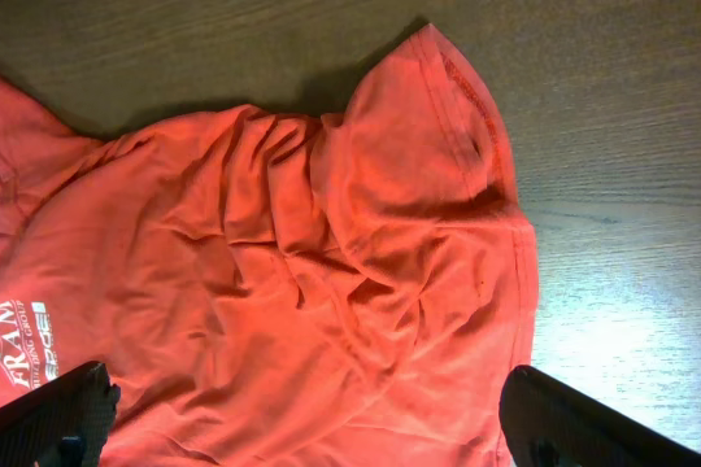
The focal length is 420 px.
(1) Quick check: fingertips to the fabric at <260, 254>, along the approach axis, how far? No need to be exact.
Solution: ~21 centimeters
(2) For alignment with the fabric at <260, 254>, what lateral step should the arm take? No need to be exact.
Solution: left by 4 centimeters
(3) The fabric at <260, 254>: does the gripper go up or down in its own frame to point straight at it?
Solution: down
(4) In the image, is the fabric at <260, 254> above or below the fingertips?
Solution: above
